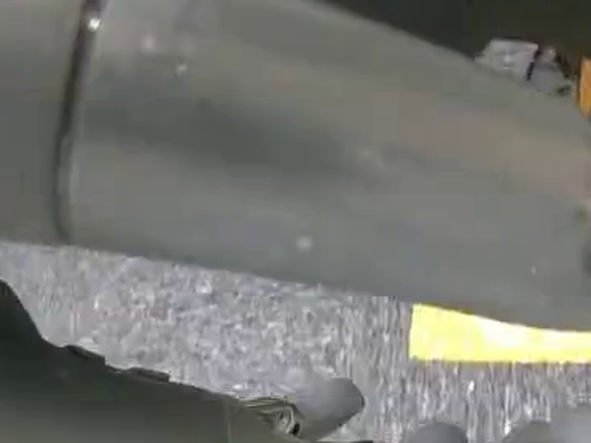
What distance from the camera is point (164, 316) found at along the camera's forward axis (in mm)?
1015

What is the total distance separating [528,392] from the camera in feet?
2.165

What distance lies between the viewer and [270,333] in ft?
2.915

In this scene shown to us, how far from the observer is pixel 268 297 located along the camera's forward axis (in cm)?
91.2

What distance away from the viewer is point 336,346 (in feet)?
2.700

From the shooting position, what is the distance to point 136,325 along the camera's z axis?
104.6cm

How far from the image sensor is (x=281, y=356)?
868 mm

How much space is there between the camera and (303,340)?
0.854 meters

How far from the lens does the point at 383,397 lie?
0.765 m
